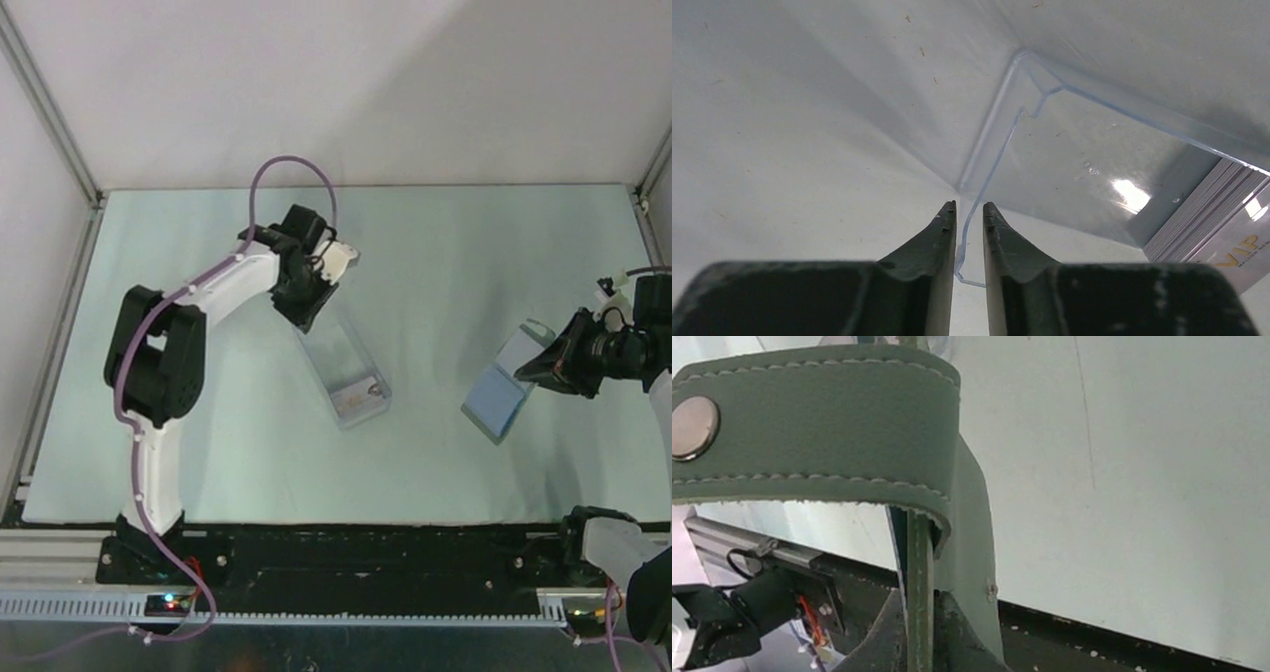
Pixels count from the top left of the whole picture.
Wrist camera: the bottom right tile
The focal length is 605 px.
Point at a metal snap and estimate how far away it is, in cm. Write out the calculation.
Position in the image: (691, 427)
Endpoints: (674, 460), (705, 398)
Span in pixels = sqrt((705 - 674)**2 + (460 - 398)**2) = 69 px
Actual span ~ 1.0 cm
Depth = focal length * actual span / span in pixels = 605 * 1.0 / 69 = 8.8 cm
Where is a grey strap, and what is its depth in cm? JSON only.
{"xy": [806, 442], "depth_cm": 8.7}
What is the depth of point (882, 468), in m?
0.086
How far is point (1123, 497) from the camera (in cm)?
32.3
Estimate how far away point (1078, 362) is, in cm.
30.7
